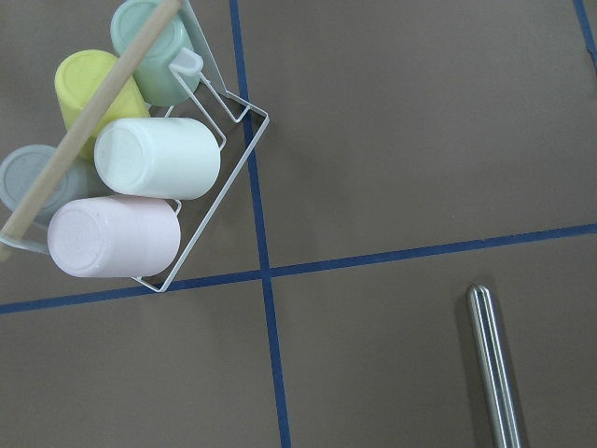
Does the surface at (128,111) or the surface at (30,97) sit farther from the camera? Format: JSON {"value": "surface at (30,97)"}
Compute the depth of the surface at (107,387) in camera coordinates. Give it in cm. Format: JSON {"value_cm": 45.2}
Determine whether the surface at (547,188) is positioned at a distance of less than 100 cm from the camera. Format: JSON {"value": true}
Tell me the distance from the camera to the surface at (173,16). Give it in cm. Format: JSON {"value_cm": 33.6}
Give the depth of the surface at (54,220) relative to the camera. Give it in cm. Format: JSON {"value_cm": 31.8}
